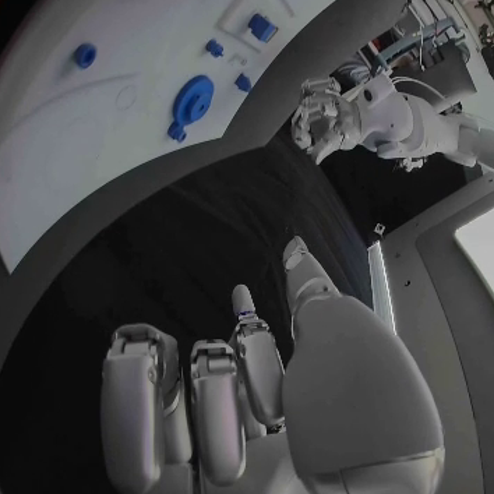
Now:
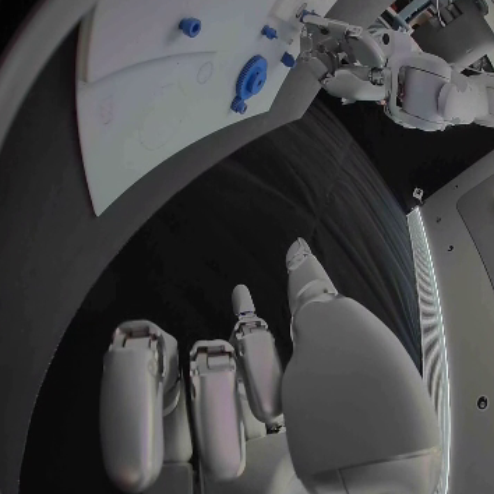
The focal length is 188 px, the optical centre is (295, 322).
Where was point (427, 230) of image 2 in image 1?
[386, 265]
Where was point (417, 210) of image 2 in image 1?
[378, 244]
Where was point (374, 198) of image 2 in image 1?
[336, 232]
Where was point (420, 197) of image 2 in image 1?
[381, 232]
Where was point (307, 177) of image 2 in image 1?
[268, 207]
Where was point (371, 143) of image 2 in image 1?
[338, 176]
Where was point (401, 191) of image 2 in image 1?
[363, 225]
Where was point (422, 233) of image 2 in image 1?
[381, 267]
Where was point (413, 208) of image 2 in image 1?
[374, 242]
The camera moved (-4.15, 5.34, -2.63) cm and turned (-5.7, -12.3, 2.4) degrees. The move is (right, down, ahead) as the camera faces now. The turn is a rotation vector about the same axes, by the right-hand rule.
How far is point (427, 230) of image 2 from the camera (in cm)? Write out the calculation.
In image 1: (386, 265)
Lens distortion: too large to triangulate
Estimated depth ≈ 219.0 cm
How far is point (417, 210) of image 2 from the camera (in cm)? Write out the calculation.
In image 1: (378, 244)
Lens distortion: too large to triangulate
Estimated depth ≈ 259.5 cm
